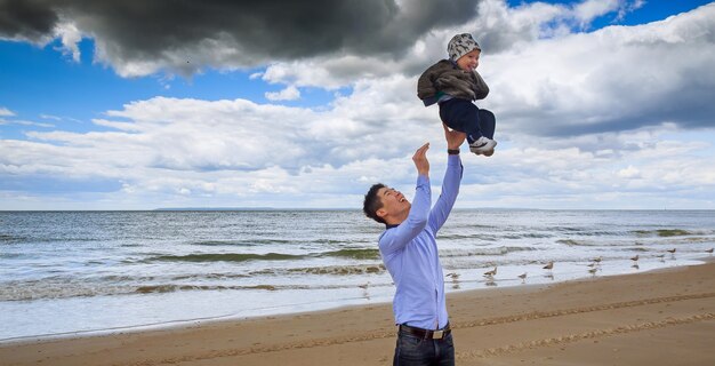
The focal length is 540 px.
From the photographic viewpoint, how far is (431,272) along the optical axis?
272 cm

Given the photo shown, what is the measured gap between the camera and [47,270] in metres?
19.2

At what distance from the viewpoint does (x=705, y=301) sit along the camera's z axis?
10.6 metres

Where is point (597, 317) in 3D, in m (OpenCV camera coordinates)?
(4.15, 2.32, 9.29)

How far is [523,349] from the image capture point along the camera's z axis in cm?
715

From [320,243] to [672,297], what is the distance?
80.1 feet

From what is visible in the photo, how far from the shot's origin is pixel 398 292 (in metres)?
2.81

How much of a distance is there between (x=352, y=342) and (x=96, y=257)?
20.1m

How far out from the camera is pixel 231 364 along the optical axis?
7.09m

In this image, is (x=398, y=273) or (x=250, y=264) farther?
(x=250, y=264)

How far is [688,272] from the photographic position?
54.0ft

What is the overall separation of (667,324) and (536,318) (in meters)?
1.99

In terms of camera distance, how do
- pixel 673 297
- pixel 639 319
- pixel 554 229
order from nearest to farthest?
pixel 639 319 < pixel 673 297 < pixel 554 229

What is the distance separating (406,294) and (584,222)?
262 feet

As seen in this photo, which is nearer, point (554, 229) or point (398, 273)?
point (398, 273)

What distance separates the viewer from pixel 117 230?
161 ft

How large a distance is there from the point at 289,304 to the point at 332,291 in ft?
7.62

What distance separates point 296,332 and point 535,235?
36443mm

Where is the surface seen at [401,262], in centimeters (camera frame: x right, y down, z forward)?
(22, 40, 273)

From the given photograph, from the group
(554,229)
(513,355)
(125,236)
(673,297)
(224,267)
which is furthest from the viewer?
(554,229)

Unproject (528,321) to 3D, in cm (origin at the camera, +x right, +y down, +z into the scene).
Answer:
(289, 235, 910)

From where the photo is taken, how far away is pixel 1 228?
50.9 m
